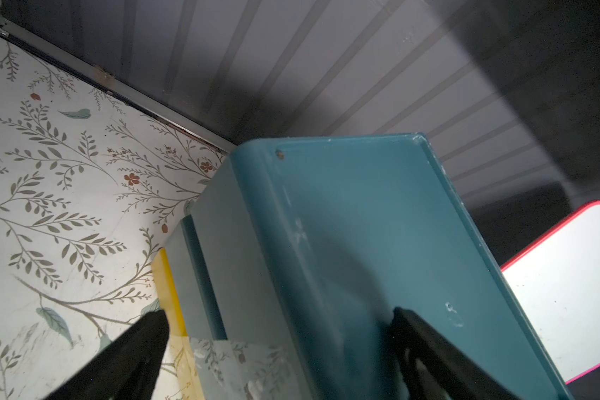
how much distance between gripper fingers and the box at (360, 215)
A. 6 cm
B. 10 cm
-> A. 6 cm
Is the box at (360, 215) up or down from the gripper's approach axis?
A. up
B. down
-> A. up
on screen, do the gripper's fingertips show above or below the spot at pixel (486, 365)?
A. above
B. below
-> A. above
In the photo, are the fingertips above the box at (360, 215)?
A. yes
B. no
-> B. no
